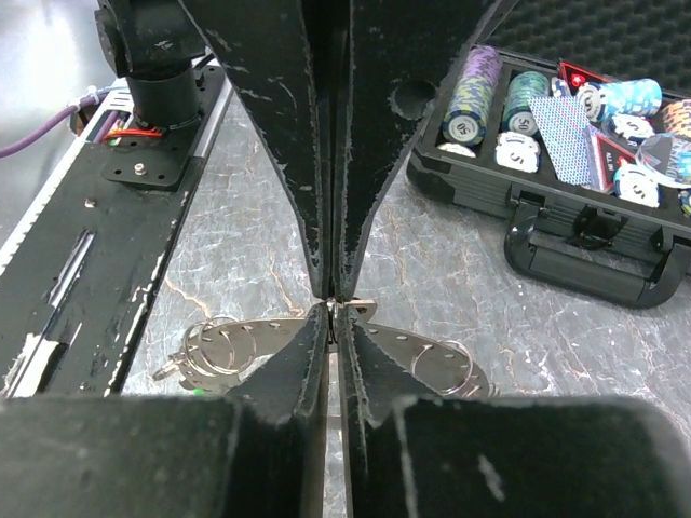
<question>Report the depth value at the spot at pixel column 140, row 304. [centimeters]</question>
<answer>35.0</answer>
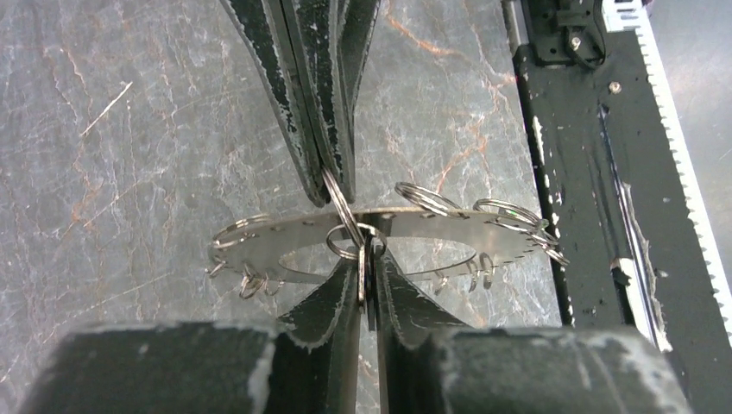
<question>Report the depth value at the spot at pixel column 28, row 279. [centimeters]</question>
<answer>31.1</answer>
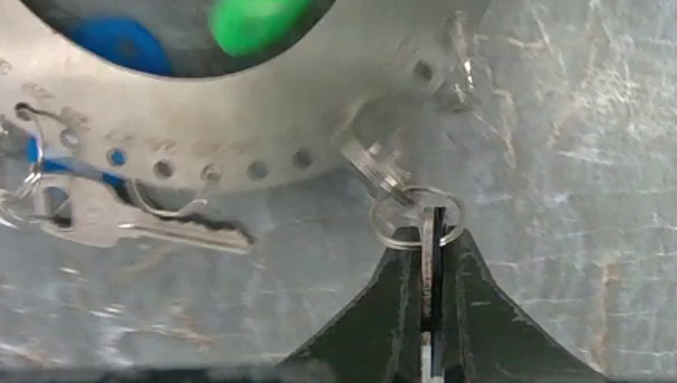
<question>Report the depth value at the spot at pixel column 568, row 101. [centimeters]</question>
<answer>14.8</answer>
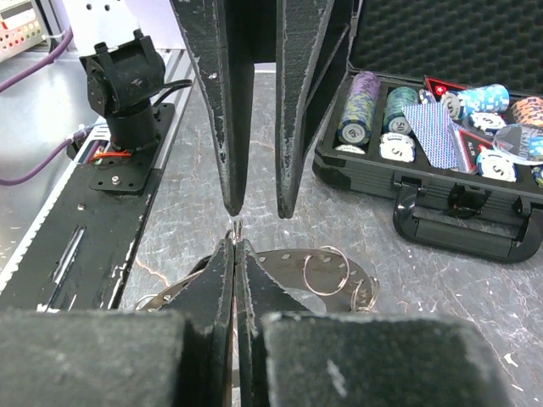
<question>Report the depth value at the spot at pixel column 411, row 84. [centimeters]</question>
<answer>53.7</answer>
